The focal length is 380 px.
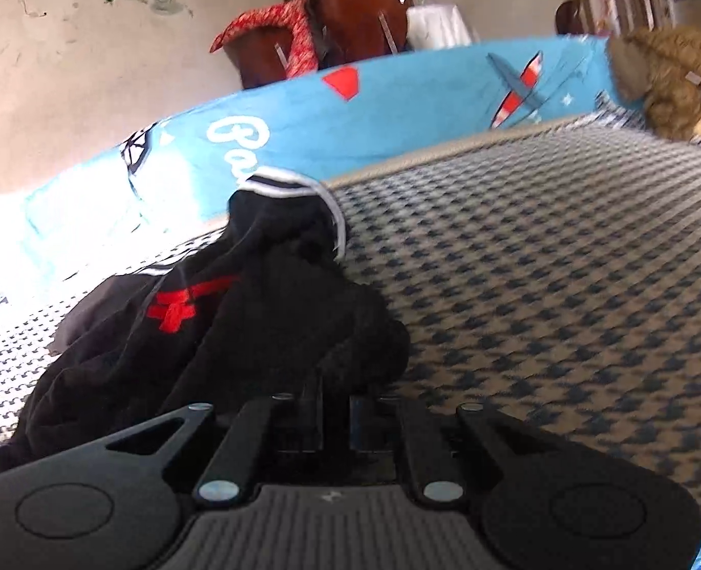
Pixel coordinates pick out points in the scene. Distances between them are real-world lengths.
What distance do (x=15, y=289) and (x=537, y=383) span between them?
2.433 ft

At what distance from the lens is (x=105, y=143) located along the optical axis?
1046 millimetres

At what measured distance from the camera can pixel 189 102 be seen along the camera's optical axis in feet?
4.401

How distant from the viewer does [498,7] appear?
273.2 cm

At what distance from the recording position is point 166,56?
1.211m

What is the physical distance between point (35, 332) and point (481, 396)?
1.818 feet

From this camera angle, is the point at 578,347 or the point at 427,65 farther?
the point at 427,65

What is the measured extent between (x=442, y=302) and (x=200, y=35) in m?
1.717

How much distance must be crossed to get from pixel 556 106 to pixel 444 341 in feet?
1.953

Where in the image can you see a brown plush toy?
[671,77]

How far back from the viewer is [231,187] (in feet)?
1.723

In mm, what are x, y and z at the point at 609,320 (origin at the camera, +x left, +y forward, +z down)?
(-176, 214, 23)

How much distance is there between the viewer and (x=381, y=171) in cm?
53.1

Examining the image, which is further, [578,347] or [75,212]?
[75,212]

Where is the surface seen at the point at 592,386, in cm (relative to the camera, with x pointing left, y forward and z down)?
(-13.8, 17.9, 5.7)

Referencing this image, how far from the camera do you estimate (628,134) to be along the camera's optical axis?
1.564ft

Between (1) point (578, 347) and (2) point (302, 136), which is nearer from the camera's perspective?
(1) point (578, 347)

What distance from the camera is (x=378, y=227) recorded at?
399 mm
